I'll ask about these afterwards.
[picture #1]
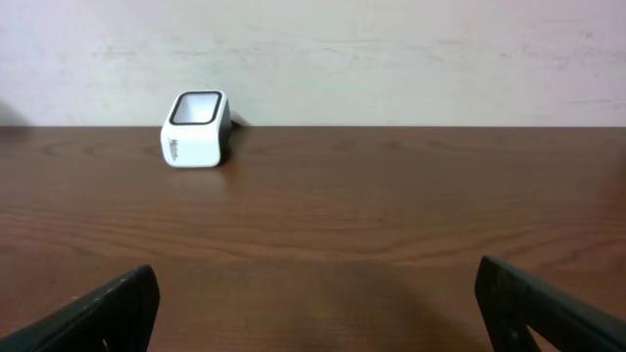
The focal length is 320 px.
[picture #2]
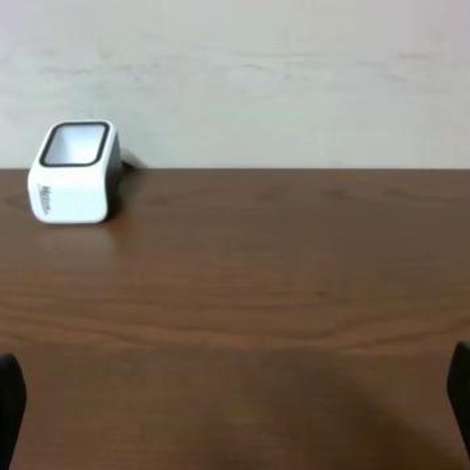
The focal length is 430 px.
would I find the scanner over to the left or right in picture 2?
left

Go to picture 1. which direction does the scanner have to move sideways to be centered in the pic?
right

